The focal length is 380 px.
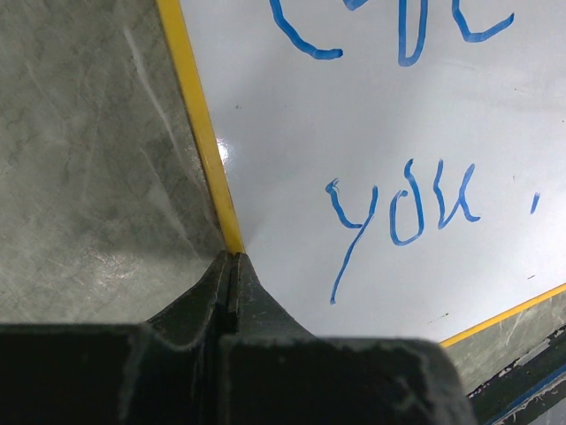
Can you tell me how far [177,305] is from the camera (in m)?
0.09

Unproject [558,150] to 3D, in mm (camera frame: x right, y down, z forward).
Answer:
(136, -31, 201)

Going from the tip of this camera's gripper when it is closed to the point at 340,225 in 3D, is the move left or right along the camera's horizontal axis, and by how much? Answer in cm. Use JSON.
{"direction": "right", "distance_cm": 4.4}

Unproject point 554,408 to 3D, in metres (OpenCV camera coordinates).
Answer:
(0.259, 0.188, 0.385)

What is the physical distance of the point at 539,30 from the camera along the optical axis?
160mm

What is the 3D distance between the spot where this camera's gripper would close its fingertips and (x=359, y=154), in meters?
0.06

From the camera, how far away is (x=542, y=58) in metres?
0.17

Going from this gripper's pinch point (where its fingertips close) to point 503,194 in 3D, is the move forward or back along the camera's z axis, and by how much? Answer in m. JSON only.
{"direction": "forward", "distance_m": 0.052}

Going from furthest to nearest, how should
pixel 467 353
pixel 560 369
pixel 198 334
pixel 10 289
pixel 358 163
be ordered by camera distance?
pixel 560 369 > pixel 467 353 > pixel 358 163 > pixel 10 289 > pixel 198 334

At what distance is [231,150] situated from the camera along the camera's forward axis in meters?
0.13

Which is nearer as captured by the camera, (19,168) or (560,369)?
(19,168)

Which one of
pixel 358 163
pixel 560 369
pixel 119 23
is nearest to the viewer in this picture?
pixel 119 23

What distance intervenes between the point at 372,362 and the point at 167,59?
0.351 feet

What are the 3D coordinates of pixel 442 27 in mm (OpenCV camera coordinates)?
(57, -66, 141)

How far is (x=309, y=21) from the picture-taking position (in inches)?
4.78

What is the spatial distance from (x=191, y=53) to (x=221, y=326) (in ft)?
0.26

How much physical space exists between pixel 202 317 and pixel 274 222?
74 mm

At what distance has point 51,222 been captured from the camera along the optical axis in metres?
0.12

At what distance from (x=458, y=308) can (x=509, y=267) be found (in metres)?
0.04

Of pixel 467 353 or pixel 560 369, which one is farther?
pixel 560 369

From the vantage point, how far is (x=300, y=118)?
0.445 feet

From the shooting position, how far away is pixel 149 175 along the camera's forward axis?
0.414 ft

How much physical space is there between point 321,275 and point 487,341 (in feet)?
0.57

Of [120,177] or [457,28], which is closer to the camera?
[120,177]

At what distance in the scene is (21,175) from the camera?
0.359 ft

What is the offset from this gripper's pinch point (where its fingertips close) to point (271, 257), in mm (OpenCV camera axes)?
(14, 0, 12)

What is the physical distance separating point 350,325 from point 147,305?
0.347ft
